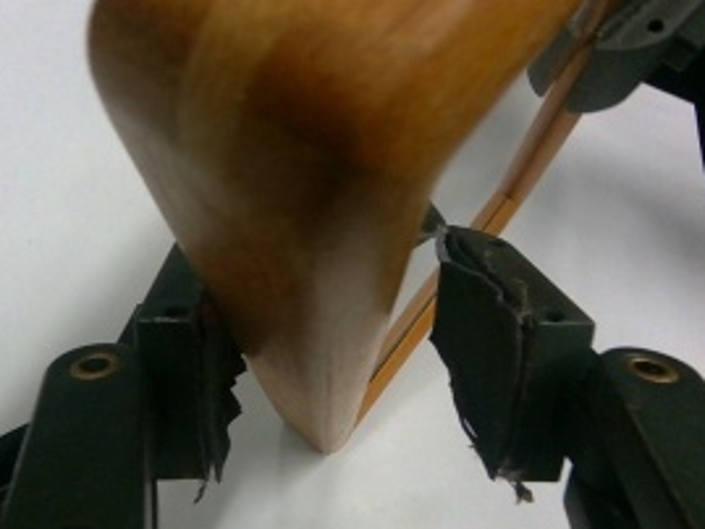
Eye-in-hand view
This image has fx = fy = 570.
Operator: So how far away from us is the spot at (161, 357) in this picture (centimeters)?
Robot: 7.3 cm
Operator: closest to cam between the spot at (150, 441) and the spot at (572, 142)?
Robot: the spot at (150, 441)
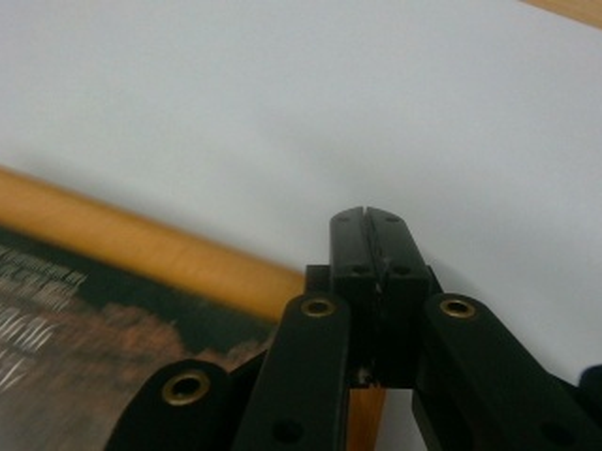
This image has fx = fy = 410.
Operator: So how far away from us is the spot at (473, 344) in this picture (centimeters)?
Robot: 6.2 cm
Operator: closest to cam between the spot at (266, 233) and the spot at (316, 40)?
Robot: the spot at (266, 233)
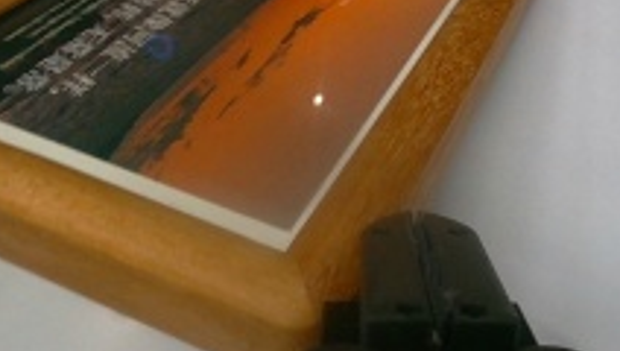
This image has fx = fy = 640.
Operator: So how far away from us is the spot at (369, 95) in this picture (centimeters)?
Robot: 15.0 cm
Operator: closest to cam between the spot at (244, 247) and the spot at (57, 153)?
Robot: the spot at (244, 247)
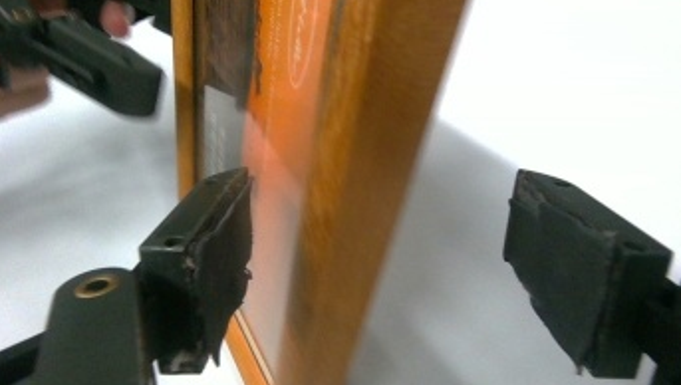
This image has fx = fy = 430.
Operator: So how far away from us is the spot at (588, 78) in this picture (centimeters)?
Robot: 24.0 cm
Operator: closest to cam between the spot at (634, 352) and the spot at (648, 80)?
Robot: the spot at (634, 352)
